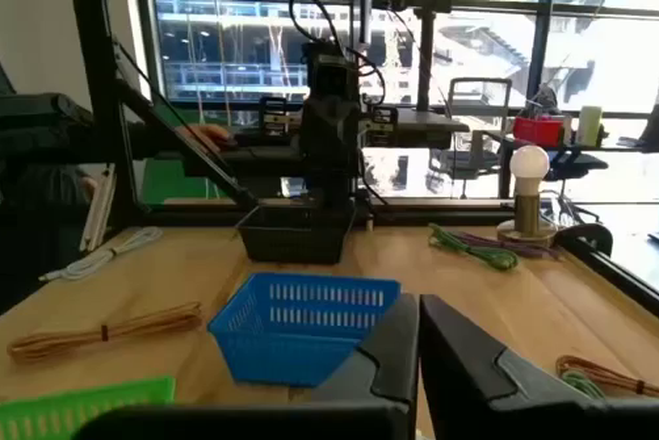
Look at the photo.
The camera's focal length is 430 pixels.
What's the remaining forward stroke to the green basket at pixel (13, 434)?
The green basket at pixel (13, 434) is 9.9 centimetres ahead.
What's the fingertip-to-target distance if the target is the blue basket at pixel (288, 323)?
Close to 35.8 centimetres.
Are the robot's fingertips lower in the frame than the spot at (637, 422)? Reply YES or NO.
NO.
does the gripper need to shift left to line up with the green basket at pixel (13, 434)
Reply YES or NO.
YES.
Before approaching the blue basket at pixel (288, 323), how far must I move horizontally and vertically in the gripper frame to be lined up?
The in-plane displacement from the gripper axis to the blue basket at pixel (288, 323) amounts to 10.9 centimetres to the left and 18.4 centimetres down.
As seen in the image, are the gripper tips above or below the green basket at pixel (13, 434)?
The gripper tips appear above the green basket at pixel (13, 434) in the image.
